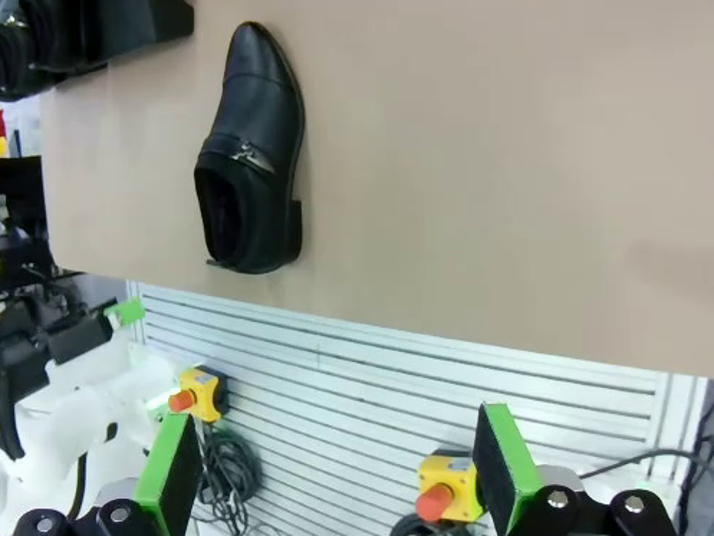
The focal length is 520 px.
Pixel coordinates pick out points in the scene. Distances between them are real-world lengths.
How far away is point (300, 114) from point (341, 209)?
4.29 inches

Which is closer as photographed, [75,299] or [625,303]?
[625,303]

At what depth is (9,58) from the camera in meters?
0.643

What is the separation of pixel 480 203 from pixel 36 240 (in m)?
3.045

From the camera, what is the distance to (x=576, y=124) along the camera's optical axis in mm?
388

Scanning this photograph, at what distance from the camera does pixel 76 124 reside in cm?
81.5

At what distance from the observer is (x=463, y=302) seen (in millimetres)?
476

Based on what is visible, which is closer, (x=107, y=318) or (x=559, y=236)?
(x=559, y=236)

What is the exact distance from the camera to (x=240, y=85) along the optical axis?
20.19 inches

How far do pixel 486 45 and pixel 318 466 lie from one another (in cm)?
68.4

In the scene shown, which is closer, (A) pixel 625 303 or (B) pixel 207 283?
(A) pixel 625 303

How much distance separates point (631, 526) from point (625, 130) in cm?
35.8

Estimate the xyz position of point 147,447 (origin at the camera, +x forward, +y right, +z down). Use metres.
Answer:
(0.955, -0.420, 0.364)

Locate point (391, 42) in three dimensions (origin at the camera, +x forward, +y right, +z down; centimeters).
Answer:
(46.3, 3.4, -21.3)

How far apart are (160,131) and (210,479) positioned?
0.669m

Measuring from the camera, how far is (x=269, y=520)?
92.7 centimetres

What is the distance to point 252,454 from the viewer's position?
0.909m

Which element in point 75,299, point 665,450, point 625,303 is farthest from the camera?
point 75,299

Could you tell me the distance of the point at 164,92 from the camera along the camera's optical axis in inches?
25.96

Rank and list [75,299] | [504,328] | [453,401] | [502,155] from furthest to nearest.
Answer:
1. [75,299]
2. [453,401]
3. [504,328]
4. [502,155]

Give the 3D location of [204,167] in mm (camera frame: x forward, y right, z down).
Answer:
(499, -151, -101)

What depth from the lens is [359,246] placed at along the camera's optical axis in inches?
20.82

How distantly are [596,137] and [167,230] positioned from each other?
22.34 inches
